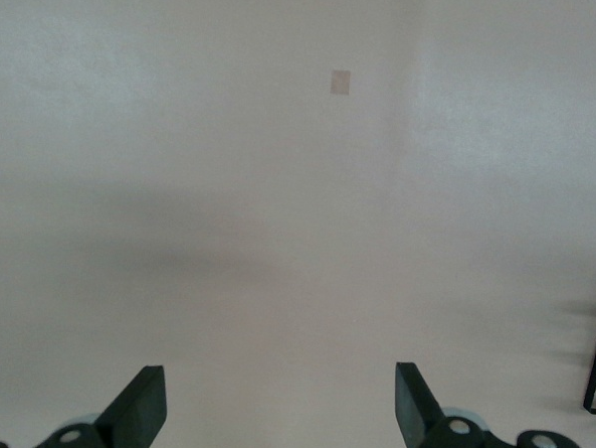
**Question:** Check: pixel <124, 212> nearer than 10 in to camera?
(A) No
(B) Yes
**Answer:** A

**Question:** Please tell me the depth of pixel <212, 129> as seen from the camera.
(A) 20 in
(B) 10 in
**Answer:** A

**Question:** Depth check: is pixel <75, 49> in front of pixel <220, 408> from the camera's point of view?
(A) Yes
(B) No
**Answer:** A

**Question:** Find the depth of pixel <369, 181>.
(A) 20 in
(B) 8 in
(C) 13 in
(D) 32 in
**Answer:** A

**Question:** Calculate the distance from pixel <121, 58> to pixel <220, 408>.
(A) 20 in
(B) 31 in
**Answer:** A

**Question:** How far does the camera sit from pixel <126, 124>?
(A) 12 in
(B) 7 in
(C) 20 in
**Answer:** C

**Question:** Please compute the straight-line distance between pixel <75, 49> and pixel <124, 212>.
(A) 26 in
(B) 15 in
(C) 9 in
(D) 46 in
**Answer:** C

